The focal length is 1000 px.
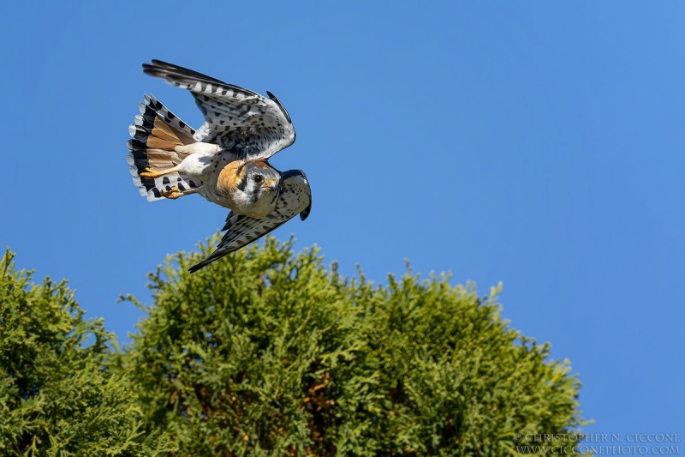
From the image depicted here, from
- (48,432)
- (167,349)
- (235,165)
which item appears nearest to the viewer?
(235,165)

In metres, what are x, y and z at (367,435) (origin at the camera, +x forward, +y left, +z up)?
(20.77, -0.53, -4.31)

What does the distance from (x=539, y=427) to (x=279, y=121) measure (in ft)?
44.3

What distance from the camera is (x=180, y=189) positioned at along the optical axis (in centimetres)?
1066

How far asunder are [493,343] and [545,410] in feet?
6.29

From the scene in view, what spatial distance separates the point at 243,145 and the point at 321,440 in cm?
1194

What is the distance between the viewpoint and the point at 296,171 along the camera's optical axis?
10305mm

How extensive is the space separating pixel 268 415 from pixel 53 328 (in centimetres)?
445

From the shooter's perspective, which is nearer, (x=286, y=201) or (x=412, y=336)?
(x=286, y=201)

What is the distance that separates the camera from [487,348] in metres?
21.8

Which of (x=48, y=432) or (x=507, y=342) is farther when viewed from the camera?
(x=507, y=342)

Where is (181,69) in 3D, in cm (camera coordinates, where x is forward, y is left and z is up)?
(920, 149, 147)

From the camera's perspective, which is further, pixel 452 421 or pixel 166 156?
pixel 452 421

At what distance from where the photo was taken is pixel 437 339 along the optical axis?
21.9 meters

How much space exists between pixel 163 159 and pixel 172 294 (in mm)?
10319

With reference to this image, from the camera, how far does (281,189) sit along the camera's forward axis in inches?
398

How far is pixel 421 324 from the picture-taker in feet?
71.9

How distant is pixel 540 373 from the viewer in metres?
22.2

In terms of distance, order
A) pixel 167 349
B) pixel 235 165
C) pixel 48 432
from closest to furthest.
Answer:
pixel 235 165
pixel 48 432
pixel 167 349

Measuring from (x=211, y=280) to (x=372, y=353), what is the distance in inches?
149

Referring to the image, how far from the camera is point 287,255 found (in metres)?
22.2

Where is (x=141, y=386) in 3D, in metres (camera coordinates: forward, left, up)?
(20.86, 4.21, -3.30)

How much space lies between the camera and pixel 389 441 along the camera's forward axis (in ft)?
67.3
